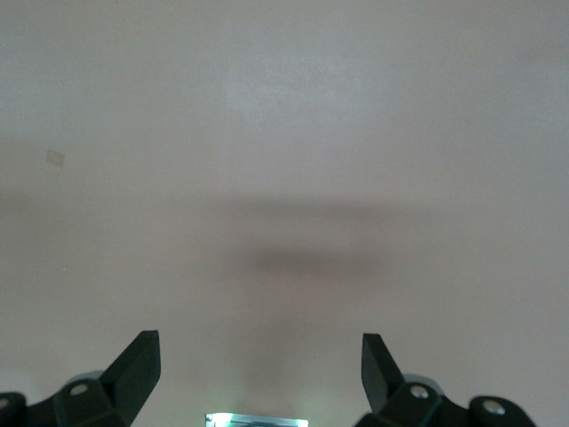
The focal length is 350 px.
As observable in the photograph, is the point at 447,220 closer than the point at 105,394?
No

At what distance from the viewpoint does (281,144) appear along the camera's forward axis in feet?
1.770

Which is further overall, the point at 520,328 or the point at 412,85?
the point at 520,328

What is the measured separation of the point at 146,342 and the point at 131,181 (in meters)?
0.481

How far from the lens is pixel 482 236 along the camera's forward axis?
21.98 inches

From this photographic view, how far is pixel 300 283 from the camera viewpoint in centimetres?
59.2

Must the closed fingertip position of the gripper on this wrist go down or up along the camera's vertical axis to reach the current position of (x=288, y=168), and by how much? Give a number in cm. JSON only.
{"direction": "up", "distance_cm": 13.3}

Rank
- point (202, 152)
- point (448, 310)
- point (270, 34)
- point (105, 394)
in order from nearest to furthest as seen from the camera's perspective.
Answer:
point (105, 394), point (270, 34), point (202, 152), point (448, 310)

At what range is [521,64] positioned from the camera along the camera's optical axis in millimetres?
497

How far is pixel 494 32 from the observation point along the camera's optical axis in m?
0.489

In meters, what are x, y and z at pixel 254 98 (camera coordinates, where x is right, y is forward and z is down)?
(-0.049, 0.525, -0.178)

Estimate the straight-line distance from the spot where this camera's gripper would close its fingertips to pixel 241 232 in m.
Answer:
0.418

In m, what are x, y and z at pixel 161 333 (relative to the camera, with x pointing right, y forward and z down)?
(-0.230, 0.627, 0.217)

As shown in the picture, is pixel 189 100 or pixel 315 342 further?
pixel 315 342

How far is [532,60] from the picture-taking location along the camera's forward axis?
0.496 meters

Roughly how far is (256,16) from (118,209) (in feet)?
1.234

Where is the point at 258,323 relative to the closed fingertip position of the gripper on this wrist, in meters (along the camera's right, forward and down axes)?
(-0.040, 0.449, 0.134)

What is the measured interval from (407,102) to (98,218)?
0.536m

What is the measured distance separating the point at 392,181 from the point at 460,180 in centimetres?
10.6

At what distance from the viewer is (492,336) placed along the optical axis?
0.598 meters

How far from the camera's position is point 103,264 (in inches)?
23.64

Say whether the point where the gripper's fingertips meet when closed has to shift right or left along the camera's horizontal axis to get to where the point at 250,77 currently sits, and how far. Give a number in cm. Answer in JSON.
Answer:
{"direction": "left", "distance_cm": 4.4}

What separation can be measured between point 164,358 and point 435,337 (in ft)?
1.620

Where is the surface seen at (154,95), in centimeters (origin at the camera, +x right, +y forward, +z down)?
(-20.5, 53.1, -18.5)

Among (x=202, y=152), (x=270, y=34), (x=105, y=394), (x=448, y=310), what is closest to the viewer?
(x=105, y=394)

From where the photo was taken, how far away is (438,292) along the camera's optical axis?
0.584 meters

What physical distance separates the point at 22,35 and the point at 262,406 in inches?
29.33
